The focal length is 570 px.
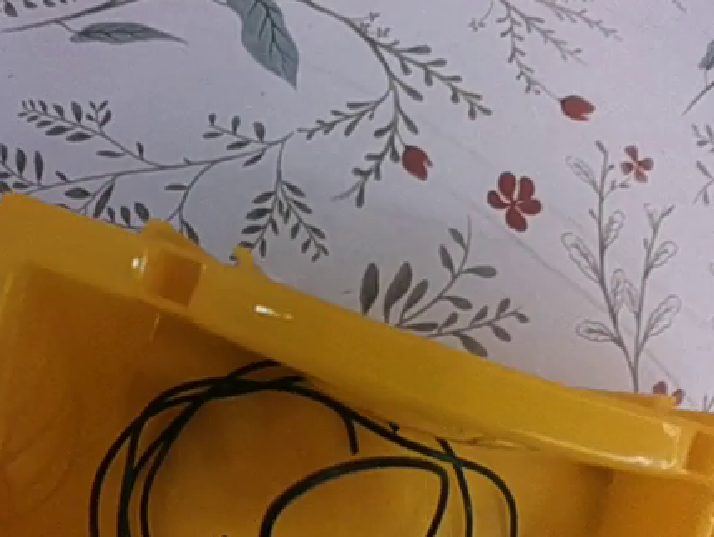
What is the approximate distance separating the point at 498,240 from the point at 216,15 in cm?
11.2

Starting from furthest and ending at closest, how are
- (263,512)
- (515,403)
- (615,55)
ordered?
(615,55) → (263,512) → (515,403)

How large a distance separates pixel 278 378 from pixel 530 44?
0.130m

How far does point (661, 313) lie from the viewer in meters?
0.160

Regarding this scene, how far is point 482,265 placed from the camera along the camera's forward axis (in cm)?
15.9

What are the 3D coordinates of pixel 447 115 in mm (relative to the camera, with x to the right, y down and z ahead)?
(27, -46, 165)

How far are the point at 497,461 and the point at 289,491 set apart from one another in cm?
5.8

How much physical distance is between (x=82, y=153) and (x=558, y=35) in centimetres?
15.7

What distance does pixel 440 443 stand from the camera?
0.148 meters

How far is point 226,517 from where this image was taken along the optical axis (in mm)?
143

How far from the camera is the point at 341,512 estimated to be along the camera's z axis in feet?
0.476

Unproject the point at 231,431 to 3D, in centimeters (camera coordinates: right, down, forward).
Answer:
(-3.4, 4.4, 14.7)

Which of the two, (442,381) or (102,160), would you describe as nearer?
(442,381)

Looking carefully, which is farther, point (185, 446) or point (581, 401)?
point (185, 446)

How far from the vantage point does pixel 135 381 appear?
0.143 meters

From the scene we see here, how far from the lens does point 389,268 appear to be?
0.158m

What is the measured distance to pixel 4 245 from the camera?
77mm

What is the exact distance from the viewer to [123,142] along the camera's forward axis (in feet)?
0.523

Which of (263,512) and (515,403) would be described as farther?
(263,512)

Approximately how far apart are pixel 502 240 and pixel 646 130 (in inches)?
2.61

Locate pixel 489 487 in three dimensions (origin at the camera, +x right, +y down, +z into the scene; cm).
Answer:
(3.8, 6.1, 14.8)

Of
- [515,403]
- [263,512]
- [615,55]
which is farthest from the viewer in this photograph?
[615,55]

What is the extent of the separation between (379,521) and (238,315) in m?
0.095
